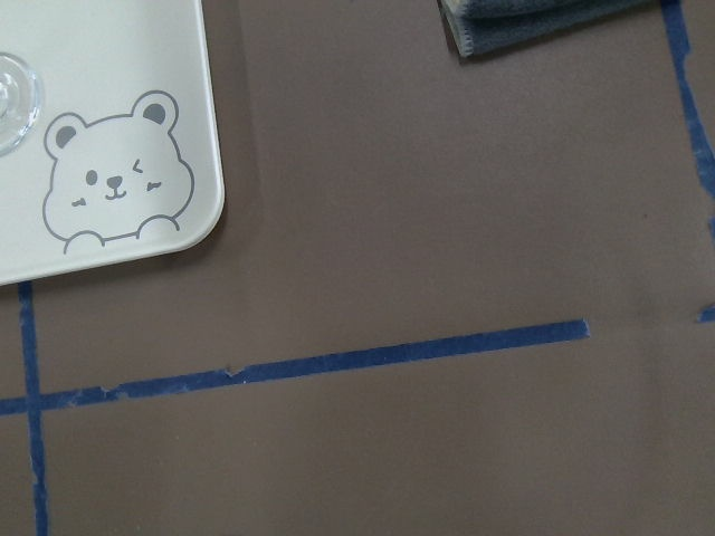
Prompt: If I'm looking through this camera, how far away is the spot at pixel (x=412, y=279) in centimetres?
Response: around 28.3 cm

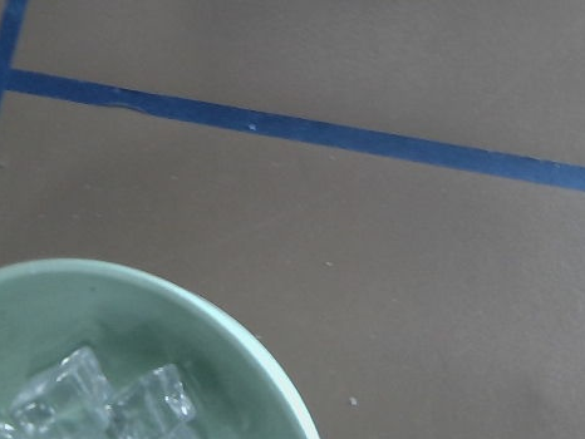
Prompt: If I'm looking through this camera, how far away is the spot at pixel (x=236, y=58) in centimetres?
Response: around 24.6 cm

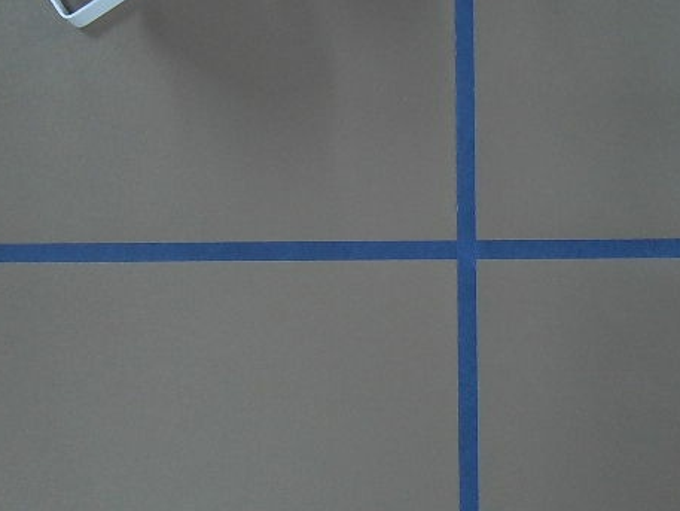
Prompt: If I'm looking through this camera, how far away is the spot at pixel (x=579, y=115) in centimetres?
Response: around 35.3 cm

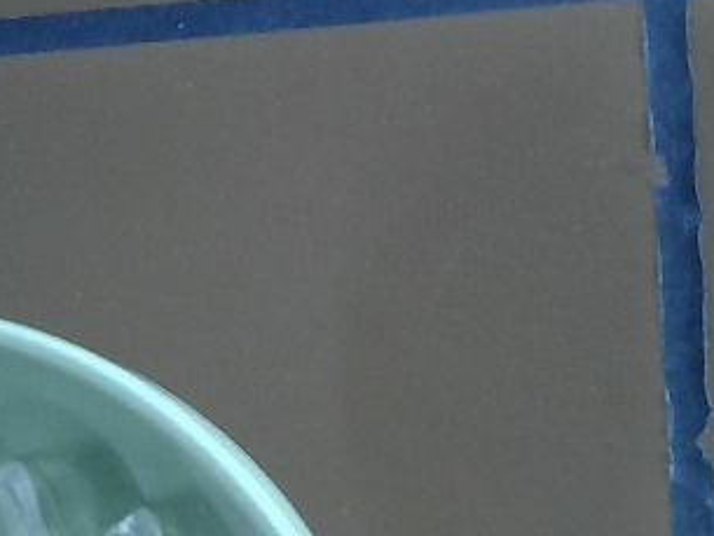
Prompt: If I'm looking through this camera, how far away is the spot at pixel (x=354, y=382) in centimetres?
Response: around 25.8 cm

